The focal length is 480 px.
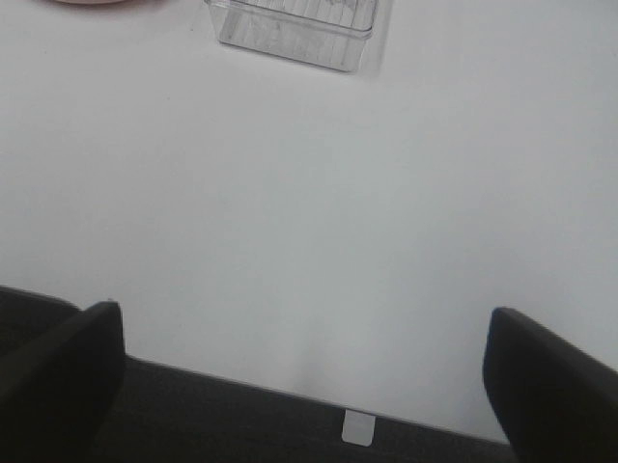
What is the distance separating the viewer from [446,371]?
1.020ft

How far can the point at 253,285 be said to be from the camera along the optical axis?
0.322 meters

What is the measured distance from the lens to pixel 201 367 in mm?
297

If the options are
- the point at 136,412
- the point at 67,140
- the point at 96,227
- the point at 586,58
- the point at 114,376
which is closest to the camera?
the point at 114,376

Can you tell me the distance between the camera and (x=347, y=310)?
0.321m

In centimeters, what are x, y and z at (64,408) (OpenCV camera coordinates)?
(-4.6, 3.7, 9.2)

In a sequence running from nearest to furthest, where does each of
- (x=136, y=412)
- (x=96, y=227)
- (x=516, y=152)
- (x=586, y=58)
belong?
(x=136, y=412) < (x=96, y=227) < (x=516, y=152) < (x=586, y=58)

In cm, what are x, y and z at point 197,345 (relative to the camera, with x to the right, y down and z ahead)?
(-7.0, 8.3, 30.2)

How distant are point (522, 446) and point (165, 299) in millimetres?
249

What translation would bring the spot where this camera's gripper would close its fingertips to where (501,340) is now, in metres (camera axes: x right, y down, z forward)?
(0.045, -0.002, -0.007)

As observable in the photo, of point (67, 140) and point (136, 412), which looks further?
point (67, 140)

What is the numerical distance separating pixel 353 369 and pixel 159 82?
26.2cm

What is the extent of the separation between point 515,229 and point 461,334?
0.309 ft

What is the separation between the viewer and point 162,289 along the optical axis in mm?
315

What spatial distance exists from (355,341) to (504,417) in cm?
20.4

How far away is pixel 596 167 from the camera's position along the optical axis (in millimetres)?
392

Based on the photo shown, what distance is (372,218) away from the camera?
13.86 inches

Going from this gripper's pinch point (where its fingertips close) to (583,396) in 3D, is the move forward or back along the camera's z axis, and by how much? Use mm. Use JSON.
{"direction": "back", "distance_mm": 35}

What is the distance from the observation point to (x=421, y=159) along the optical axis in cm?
37.8

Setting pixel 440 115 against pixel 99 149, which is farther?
pixel 440 115

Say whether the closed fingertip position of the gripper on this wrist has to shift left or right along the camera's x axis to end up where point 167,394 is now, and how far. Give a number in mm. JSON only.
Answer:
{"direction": "left", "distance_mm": 84}

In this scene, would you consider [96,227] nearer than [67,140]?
Yes

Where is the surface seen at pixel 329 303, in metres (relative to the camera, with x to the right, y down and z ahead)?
(0.014, 0.060, 0.322)

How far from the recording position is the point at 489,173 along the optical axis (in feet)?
1.245

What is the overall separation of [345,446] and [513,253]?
0.586 feet

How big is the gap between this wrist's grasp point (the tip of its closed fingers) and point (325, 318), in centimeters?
20.1

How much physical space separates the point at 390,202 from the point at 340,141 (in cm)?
6.3
